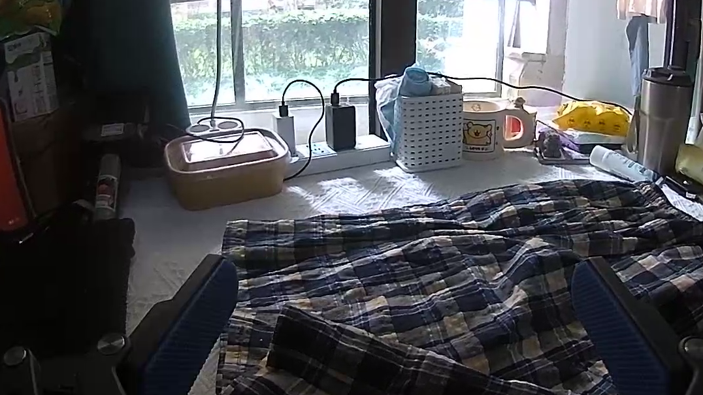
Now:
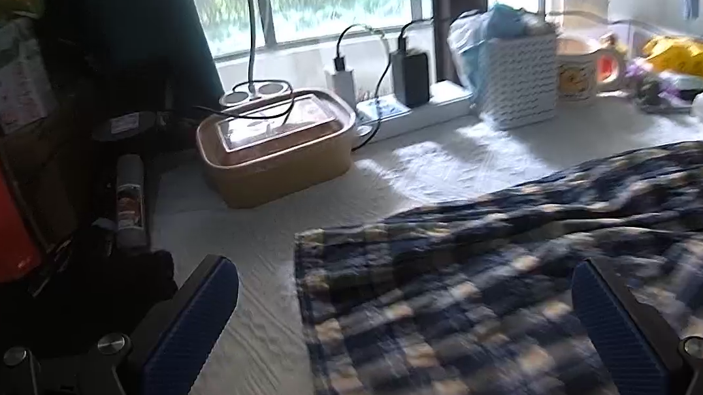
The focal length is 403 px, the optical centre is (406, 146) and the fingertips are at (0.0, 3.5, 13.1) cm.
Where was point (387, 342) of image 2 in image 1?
[279, 294]
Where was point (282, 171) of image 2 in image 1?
[226, 181]
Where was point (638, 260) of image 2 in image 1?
[487, 255]
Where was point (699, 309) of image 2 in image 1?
[521, 283]
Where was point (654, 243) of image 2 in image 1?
[506, 246]
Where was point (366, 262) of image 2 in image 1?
[275, 243]
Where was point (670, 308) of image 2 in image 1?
[497, 281]
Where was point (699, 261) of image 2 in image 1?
[529, 249]
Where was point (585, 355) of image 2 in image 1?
[417, 305]
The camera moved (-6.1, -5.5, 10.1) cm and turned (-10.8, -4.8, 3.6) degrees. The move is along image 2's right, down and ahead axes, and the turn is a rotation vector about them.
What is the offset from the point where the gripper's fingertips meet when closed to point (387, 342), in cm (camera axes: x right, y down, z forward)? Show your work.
Same point in image 1: (279, 294)
Lens distortion: noticeable, but triangulation still works here
With the camera's turn undone = (279, 294) rotated by (10.8, 4.8, -3.6) degrees = (327, 216)
Shift in y = 216 - 342 = -126 px
Pixels from centre = 216 - 146 = 70 px
Depth = (focal length · move down - pixels from centre · move ahead) / shift = (403 · (-5.5) - 70 · 10.1) / (-126) = (-2216.5 - 707) / (-126) = -2923.5 / (-126) = 23.2 cm
Right of the camera ≈ -1.2 cm
Down from the camera ≈ 12.2 cm
From the fingertips = (right, down, depth) - fingertips = (-1.2, 12.2, 23.2) - (0.0, 3.5, 13.1) = (-1.2, 8.7, 10.1) cm
Is that point where the fingertips would close? no
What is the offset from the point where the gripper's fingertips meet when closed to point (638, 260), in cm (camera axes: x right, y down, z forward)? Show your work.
Same point in image 1: (487, 255)
Lens distortion: too large to triangulate
Depth by eye ≈ 24.0 cm
Right of the camera ≈ 16.3 cm
Down from the camera ≈ 8.0 cm
From the fingertips = (right, down, depth) - fingertips = (16.3, 8.0, 24.0) - (0.0, 3.5, 13.1) = (16.3, 4.5, 10.9) cm
Is that point where the fingertips would close? no
